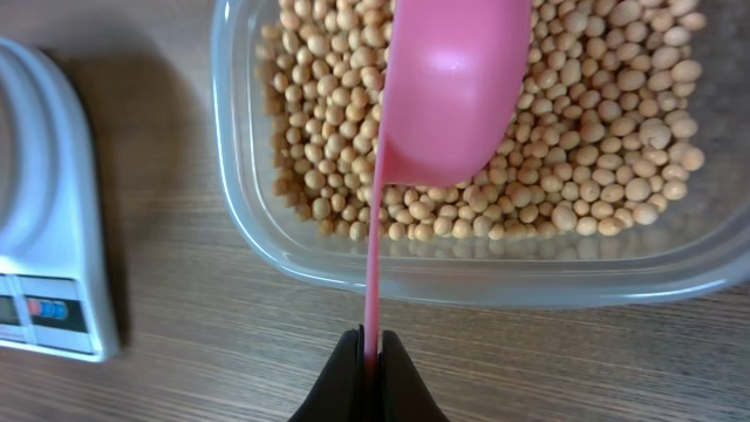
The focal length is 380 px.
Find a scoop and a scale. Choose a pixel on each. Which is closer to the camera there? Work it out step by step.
Scoop: at (459, 41), depth ~ 9.5 cm
Scale: at (55, 300), depth ~ 25.4 cm
Depths: 9.5 < 25.4
Closer to the camera: scoop
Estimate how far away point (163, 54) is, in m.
0.228
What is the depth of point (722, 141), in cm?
10.8
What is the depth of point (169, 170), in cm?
23.5
